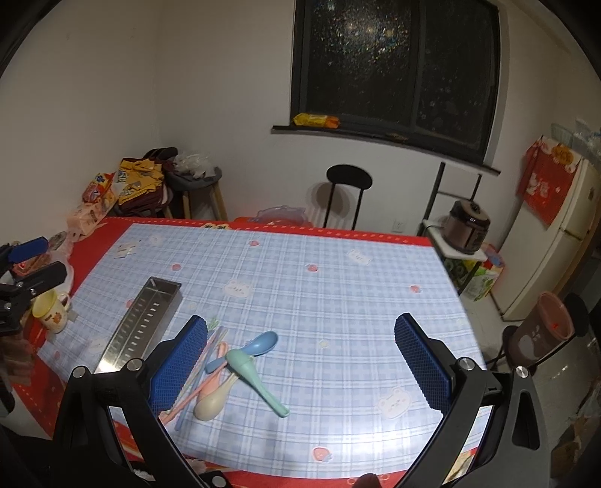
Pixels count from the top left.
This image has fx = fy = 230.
From the viewpoint of this photo, the spot at (168, 276) is 20.3 in away.
Looking through the camera, the spot at (456, 268) is about 56.4 in away.
The segment joining the spot at (323, 289) and the spot at (168, 276) has a length of 15.2 in.
The range offset of the spot at (281, 236) beyond the spot at (163, 347) is 23.3 in.
